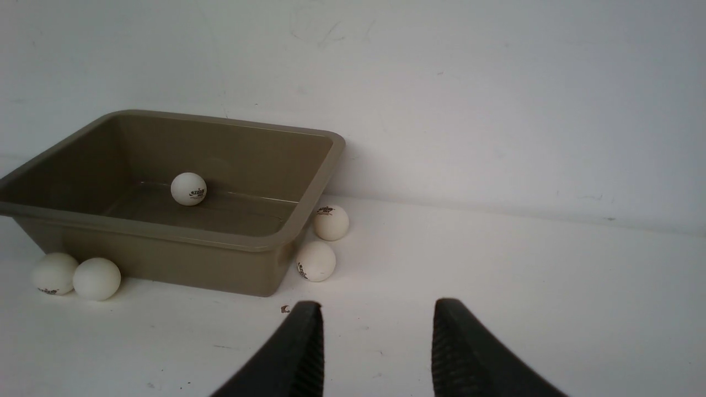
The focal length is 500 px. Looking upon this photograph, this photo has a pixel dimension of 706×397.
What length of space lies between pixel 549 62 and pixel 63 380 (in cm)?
54.2

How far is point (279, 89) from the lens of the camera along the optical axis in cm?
59.8

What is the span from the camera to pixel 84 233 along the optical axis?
467 millimetres

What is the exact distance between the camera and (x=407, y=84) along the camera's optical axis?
0.567 m

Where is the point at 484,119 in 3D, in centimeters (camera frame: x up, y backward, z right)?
(10.1, -57.3, 13.8)

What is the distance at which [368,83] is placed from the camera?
57.5 cm

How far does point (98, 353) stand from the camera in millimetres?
436

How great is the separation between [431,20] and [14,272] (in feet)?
1.678

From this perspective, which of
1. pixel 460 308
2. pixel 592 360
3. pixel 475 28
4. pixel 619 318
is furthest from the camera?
pixel 475 28

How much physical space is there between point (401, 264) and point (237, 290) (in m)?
0.171

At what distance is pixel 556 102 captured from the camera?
0.548 m

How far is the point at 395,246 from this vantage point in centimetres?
56.7

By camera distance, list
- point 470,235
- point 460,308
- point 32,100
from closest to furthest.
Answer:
point 460,308, point 470,235, point 32,100

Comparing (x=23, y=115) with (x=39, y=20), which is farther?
(x=23, y=115)

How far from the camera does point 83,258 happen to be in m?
0.505

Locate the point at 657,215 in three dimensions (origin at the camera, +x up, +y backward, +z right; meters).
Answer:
(-0.009, -0.604, 0.353)

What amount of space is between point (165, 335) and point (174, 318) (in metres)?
0.021

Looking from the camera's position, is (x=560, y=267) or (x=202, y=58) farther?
(x=202, y=58)

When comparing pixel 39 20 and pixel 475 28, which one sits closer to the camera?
pixel 475 28

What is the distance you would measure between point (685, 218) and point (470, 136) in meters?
0.275

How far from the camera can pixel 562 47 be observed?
51.4 cm

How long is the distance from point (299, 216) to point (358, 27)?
8.98 inches

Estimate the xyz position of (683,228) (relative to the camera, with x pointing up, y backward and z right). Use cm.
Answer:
(-2.5, -60.5, 38.5)
